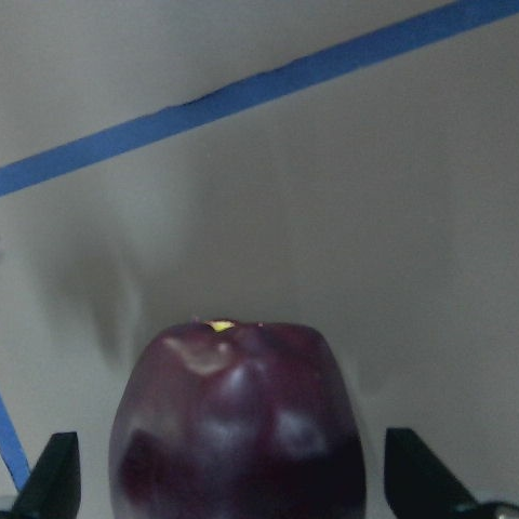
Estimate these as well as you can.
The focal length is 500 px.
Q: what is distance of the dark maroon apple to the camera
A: 14.4 cm
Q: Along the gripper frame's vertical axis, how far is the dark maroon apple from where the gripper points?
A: 1.3 cm up
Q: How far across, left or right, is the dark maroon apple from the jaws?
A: 0.1 cm right
